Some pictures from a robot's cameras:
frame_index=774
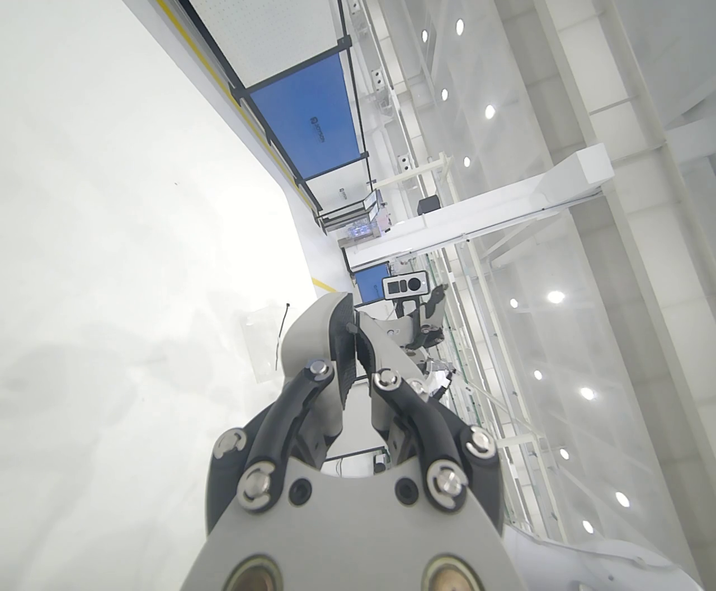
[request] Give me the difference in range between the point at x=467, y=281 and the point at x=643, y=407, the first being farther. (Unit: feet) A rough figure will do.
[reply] The point at x=467, y=281 sits 8 feet further back.
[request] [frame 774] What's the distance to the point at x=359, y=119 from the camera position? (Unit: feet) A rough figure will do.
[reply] 8 feet, roughly.
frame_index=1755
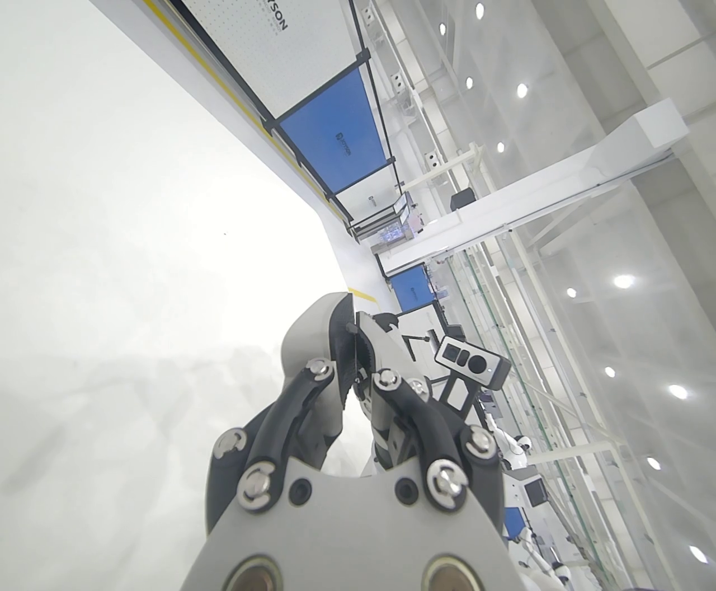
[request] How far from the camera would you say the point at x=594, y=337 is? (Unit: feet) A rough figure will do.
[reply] Depth: 13 feet.
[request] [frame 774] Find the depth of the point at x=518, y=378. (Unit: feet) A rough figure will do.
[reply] Roughly 16 feet from the viewpoint.
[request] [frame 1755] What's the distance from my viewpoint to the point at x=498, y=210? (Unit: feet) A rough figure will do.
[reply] 12 feet from the camera.
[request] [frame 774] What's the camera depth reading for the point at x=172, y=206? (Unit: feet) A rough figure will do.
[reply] About 1 foot.
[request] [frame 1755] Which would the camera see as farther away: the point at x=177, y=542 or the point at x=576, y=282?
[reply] The point at x=576, y=282 is deeper.
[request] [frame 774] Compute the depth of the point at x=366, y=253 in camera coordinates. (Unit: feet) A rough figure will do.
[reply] Its depth is about 14 feet.
